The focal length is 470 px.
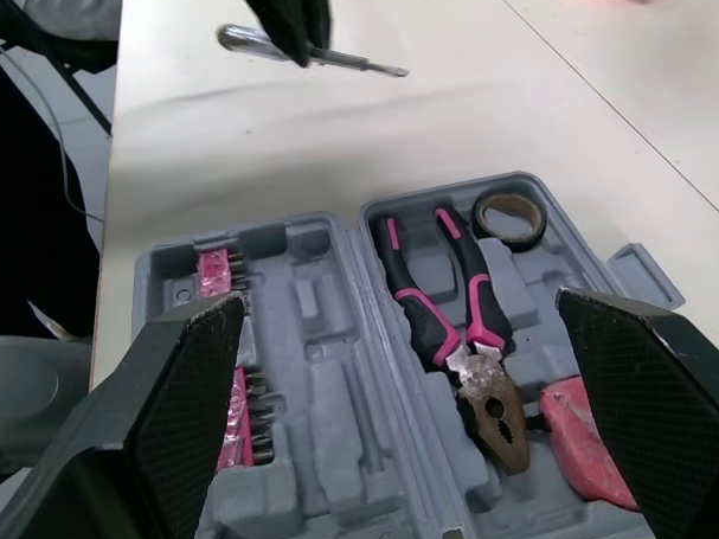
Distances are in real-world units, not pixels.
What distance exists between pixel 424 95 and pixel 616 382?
0.340 metres

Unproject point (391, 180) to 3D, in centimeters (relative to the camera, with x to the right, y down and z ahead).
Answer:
(2.2, -6.2, 32.1)

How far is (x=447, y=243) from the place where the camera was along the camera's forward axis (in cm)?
27.6

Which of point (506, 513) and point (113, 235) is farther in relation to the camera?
point (113, 235)

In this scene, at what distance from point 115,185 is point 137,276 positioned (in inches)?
4.39

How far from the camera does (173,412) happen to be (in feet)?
0.212

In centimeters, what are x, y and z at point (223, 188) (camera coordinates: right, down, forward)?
(-9.4, -5.6, 32.2)

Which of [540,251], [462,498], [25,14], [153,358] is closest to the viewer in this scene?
[153,358]

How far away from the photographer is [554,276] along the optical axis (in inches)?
10.32

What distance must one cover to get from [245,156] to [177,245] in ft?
0.347

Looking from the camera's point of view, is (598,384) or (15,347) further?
(15,347)

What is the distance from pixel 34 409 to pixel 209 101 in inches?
10.38

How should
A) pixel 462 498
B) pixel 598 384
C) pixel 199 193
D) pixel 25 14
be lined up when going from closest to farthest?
pixel 598 384 < pixel 462 498 < pixel 199 193 < pixel 25 14

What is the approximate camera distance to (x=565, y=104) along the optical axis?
1.211 feet

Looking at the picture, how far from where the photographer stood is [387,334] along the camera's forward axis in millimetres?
235

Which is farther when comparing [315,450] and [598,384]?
[315,450]

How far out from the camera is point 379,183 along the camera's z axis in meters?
0.321

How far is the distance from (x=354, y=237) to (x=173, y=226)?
124mm

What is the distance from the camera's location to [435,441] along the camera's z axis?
0.655 ft

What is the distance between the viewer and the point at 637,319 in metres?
0.073

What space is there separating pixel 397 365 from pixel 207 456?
6.12 inches

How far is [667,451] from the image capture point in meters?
0.067

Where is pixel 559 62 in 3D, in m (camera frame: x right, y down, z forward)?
(0.177, -0.184, 0.406)
